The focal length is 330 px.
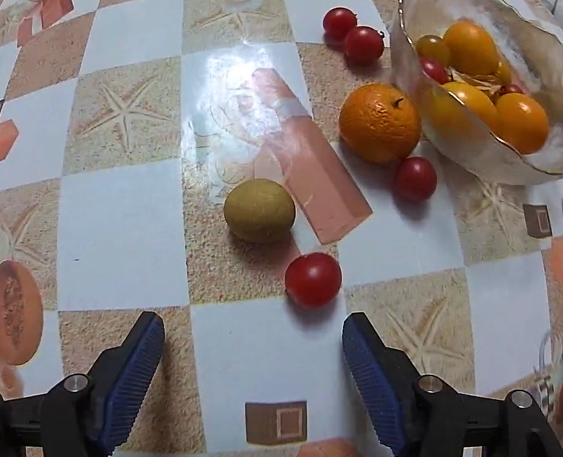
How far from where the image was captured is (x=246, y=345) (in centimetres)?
12.8

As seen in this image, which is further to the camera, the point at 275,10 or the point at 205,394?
the point at 275,10

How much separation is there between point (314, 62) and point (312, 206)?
0.082 metres

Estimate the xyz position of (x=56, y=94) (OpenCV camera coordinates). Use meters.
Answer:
(-0.129, -0.080, 0.151)

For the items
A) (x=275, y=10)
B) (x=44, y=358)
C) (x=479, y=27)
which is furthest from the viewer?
(x=275, y=10)

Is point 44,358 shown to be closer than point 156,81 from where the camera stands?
Yes

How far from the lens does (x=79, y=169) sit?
0.140 metres

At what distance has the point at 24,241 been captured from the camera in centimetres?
12.9

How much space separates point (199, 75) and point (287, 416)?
0.550ft

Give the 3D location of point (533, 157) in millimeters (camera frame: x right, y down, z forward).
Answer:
(138, -38, 140)

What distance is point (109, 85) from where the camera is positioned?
153 millimetres

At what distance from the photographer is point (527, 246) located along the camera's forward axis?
0.487 ft

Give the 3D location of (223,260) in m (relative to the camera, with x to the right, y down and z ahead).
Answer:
(-0.024, 0.013, 0.135)

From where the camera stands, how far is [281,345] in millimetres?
129

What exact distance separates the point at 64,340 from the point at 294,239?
4.47 inches

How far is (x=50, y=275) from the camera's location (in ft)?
0.416

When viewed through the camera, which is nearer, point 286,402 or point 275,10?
point 286,402

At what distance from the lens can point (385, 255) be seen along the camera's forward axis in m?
0.141

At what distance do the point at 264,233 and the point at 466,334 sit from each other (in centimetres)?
10.6

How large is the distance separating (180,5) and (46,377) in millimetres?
225

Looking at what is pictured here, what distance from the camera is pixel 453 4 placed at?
0.482 feet

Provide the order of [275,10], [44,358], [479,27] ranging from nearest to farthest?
[44,358] → [479,27] → [275,10]
